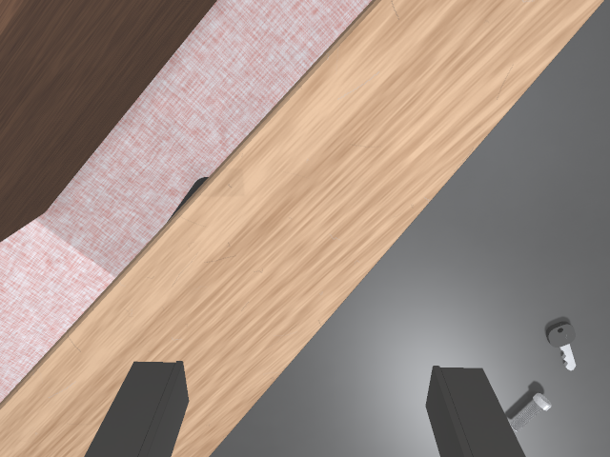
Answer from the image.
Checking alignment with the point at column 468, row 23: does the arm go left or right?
Right.

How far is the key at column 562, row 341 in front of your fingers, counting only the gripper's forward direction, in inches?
6.2in.

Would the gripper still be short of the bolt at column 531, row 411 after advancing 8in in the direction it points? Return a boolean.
False

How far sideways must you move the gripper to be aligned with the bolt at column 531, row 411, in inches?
Right by 6.7in.

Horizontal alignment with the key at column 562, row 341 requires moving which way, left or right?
Right.

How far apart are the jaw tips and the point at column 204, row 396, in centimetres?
23.3cm.

